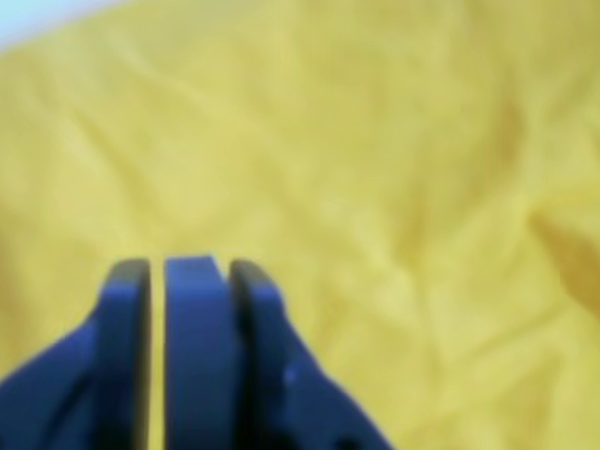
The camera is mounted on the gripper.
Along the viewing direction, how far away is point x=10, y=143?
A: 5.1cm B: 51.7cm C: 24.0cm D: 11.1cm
C
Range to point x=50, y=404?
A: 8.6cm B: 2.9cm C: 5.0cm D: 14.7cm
A
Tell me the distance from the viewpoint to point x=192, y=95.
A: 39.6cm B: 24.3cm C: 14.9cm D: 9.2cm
B
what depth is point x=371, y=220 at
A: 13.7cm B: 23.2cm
B
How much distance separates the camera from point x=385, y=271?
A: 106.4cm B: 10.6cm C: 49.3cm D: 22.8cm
D
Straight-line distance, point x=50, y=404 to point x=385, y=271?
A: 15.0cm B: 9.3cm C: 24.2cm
A
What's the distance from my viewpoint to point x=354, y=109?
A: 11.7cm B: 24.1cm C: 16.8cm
B
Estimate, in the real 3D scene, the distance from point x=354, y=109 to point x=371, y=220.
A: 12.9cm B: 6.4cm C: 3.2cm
C
